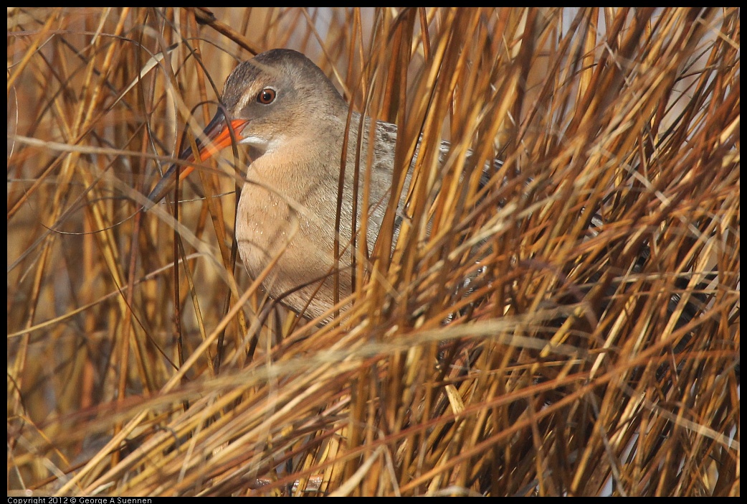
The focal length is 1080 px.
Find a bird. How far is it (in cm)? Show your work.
Position in the image: (305, 179)
Opposite edges: (226, 78), (690, 314)
Apparent size = √((690 − 226)² + (314 − 78)²) = 521 px
True size ≈ 24.0 cm
Distance from the camera = focal length × true size ÷ apparent size = 1080 × 24.0 ÷ 521 = 49.8 cm
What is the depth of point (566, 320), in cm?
39.3
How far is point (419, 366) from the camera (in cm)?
37.4
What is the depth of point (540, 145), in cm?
42.0
